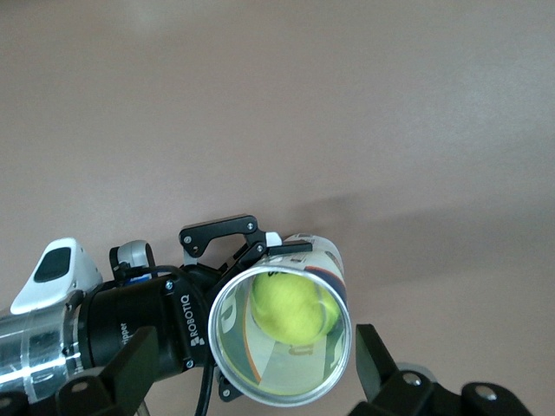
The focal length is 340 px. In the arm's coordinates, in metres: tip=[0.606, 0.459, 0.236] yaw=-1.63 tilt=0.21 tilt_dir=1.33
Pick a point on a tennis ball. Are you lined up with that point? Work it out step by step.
Tennis ball: pixel (293, 309)
Where the gripper would land: (284, 286)
Offset right in the picture ≈ 0.006 m
Offset up in the picture ≈ -0.017 m
Picture right, in the arm's axes = (cos(yaw), sin(yaw)) = (cos(-1.63), sin(-1.63)) = (-0.059, -0.998)
Picture up, in the arm's axes = (-sin(yaw), cos(yaw)) = (0.998, -0.059)
Move = offset right × picture right + offset up × picture up = 0.006 × (-0.059, -0.998) + (-0.017) × (0.998, -0.059) = (-0.017, -0.005) m
Goal = tip + move = (0.606, 0.459) + (-0.017, -0.005) = (0.589, 0.454) m
Length of the move = √((-0.017)² + (-0.005)²) = 0.018 m
Lined up (within 0.02 m)? 0.018 < 0.02, so yes
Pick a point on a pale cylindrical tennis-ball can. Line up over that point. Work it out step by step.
Pale cylindrical tennis-ball can: pixel (282, 373)
Where the gripper would land: (284, 286)
Offset right in the picture ≈ 0.000 m
Offset up in the picture ≈ -0.057 m
Picture right, in the arm's axes = (cos(yaw), sin(yaw)) = (cos(-1.63), sin(-1.63)) = (-0.059, -0.998)
Picture up, in the arm's axes = (-sin(yaw), cos(yaw)) = (0.998, -0.059)
Move = offset right × picture right + offset up × picture up = 0.000 × (-0.059, -0.998) + (-0.057) × (0.998, -0.059) = (-0.057, 0.003) m
Goal = tip + move = (0.606, 0.459) + (-0.057, 0.003) = (0.549, 0.462) m
Length of the move = √((-0.057)² + 0.003²) = 0.057 m
Already lined up (within 0.02 m)? 0.057 ≥ 0.02, so no
